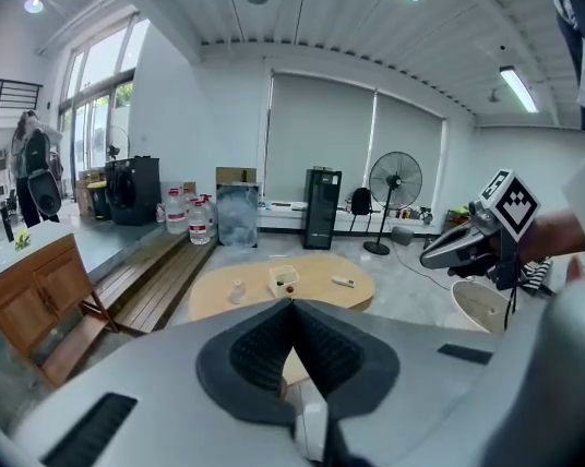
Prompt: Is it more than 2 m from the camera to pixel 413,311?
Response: no

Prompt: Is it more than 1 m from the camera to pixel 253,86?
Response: yes

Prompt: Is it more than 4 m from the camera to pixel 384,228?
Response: no

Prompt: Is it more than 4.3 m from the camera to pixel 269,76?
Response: no

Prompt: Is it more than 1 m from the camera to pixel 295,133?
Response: yes

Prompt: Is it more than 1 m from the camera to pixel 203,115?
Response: yes

